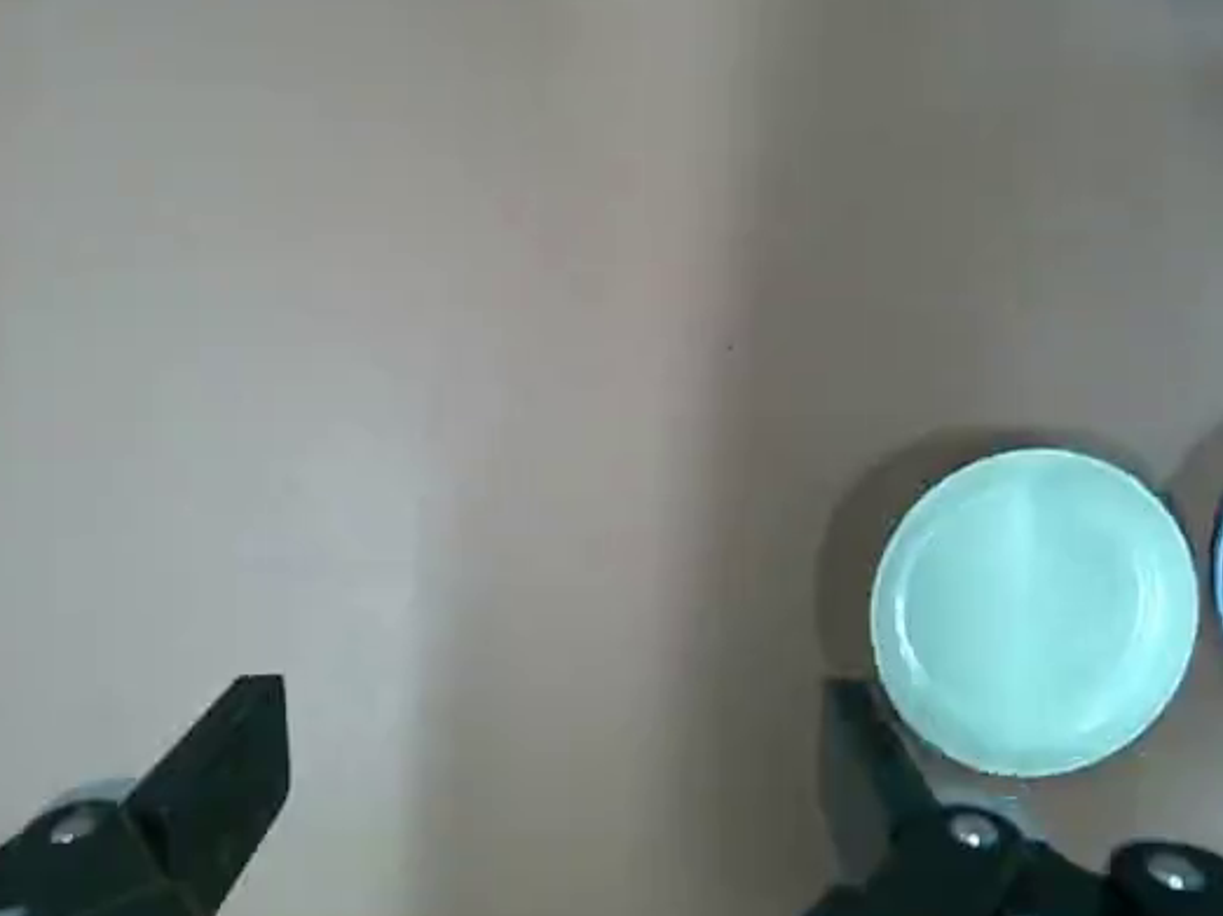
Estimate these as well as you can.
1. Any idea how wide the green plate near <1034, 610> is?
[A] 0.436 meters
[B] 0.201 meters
[B]
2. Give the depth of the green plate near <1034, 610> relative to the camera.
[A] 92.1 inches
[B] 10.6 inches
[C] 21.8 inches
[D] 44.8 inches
[C]
